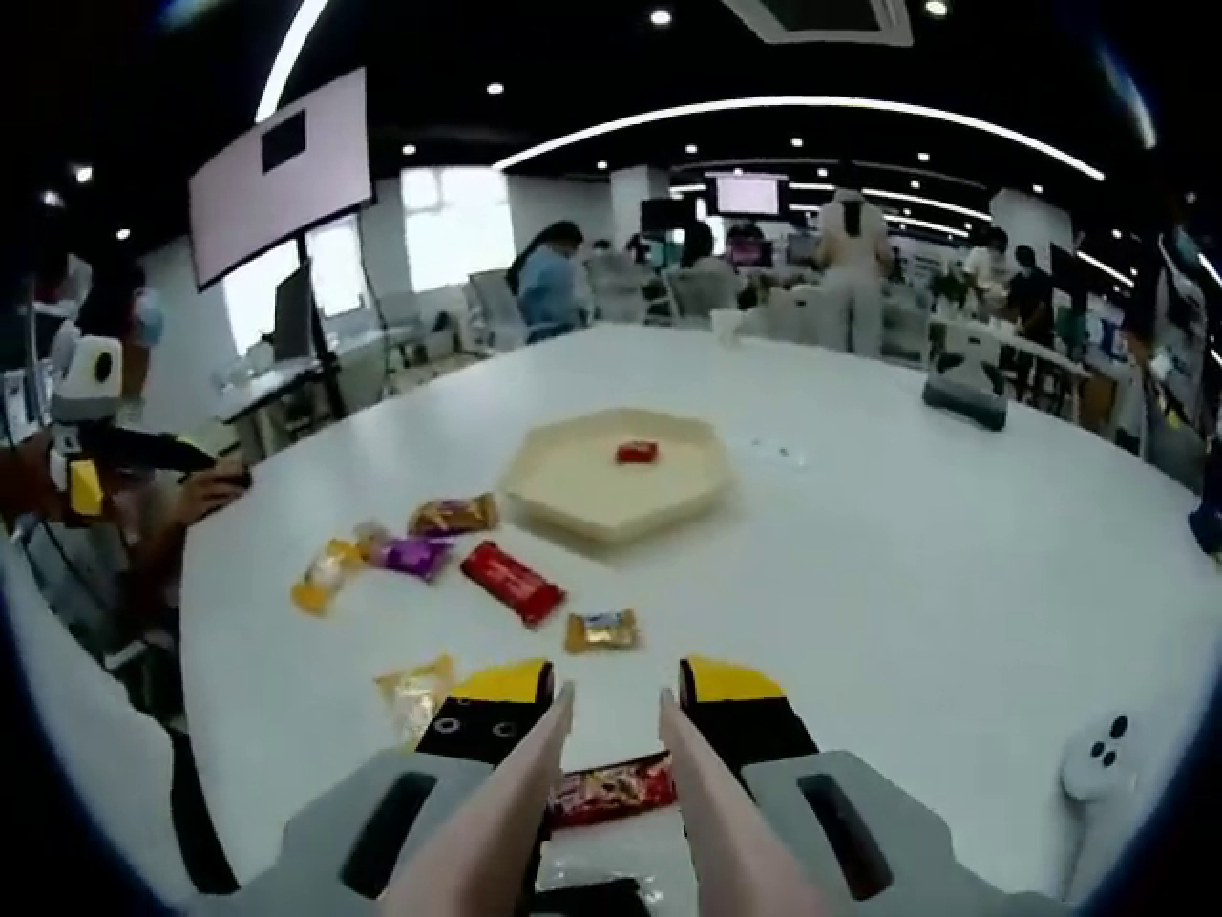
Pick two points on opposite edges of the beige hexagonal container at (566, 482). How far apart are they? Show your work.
Real span: about 20.3 cm
Opposite edges: (510, 502), (723, 448)
Span in pixels = sqrt((723 - 510)^2 + (502 - 448)^2) = 220 px
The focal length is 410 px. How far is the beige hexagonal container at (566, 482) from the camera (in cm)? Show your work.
Depth = focal length * real span / span in pixels = 410 * 20.3 / 220 = 37.8 cm
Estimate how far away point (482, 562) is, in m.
0.278
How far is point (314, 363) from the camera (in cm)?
67.6
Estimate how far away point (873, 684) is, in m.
0.174
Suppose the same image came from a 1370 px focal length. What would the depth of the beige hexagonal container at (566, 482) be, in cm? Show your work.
Depth = focal length * real span / span in pixels = 1370 * 20.3 / 220 = 126.4 cm
